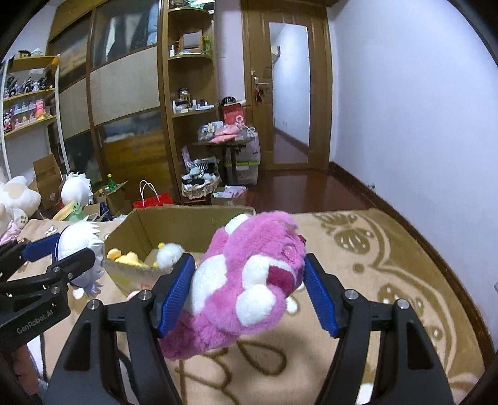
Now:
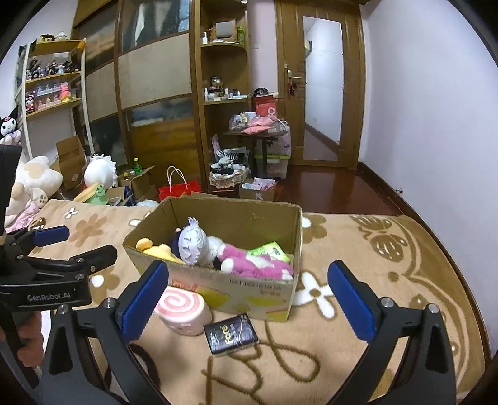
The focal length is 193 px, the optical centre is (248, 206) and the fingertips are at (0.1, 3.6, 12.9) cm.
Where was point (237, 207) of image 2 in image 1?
[200, 213]
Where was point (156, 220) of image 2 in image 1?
[125, 231]
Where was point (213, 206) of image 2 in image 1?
[177, 215]
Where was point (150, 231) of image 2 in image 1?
[120, 242]
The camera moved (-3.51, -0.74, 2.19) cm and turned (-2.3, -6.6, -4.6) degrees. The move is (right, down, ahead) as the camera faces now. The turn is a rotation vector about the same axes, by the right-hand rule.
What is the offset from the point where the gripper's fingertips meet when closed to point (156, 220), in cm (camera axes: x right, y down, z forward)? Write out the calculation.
In image 1: (125, 231)
Lens distortion: too large to triangulate
Depth by eye ≈ 31.0 cm
Right of the camera ≈ -16.2 cm
Down from the camera ≈ 2.4 cm
Offset = (right, down, depth) − fingertips = (-16.2, 2.4, 31.0) − (0.1, 3.6, 12.9) = (-16.3, -1.2, 18.1) cm
Would the fingertips close on that exact spot? no
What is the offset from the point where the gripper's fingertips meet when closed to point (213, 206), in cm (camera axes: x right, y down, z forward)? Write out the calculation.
In image 1: (177, 215)
Lens distortion: too large to triangulate
Depth by eye ≈ 33.0 cm
Right of the camera = (x − centre x) × depth / focal length = (213 − 248) × 33.0 / 193 = -6.0 cm
Down from the camera = (y − centre y) × depth / focal length = (206 − 206) × 33.0 / 193 = 0.0 cm
Offset = (right, down, depth) − fingertips = (-6.0, 0.0, 33.0) − (0.1, 3.6, 12.9) = (-6.1, -3.6, 20.1) cm
Would the fingertips close on that exact spot? no
